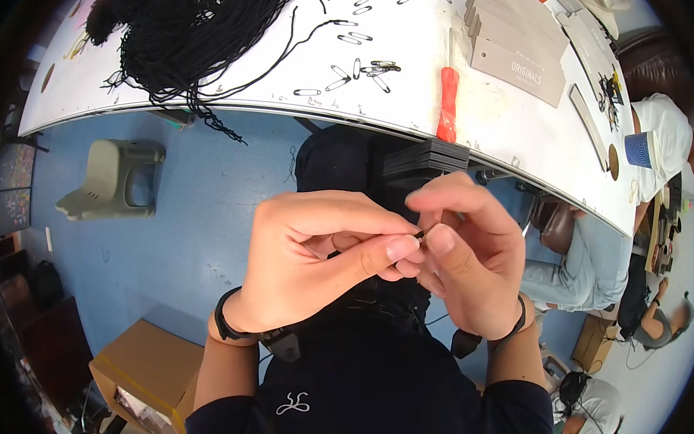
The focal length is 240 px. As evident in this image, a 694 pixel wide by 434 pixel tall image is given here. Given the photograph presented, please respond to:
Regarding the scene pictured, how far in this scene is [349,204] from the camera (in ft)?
0.390

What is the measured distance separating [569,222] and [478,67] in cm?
74.1

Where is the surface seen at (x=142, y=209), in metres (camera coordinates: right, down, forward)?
(-0.822, -0.040, 0.721)

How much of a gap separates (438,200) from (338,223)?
0.165ft

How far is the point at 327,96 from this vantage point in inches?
6.06

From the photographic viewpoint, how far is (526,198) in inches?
38.68

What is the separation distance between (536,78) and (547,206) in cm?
62.0

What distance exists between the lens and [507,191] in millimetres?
952

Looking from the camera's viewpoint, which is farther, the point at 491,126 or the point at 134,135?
the point at 134,135

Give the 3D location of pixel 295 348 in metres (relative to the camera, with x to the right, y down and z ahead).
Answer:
(-0.051, 0.130, 0.211)

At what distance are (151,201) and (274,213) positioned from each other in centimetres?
102.1

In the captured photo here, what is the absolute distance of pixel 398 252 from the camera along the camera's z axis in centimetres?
12.0

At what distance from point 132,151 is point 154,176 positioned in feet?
0.607

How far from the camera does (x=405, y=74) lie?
0.512ft

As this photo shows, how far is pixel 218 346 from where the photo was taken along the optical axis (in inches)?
9.68

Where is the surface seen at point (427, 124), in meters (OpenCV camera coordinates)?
(0.059, -0.068, 0.163)

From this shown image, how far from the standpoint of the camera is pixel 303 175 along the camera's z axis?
502 mm

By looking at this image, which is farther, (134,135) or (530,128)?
(134,135)

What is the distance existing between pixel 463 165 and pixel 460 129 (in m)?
0.033

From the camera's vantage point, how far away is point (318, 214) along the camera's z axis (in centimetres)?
11.5
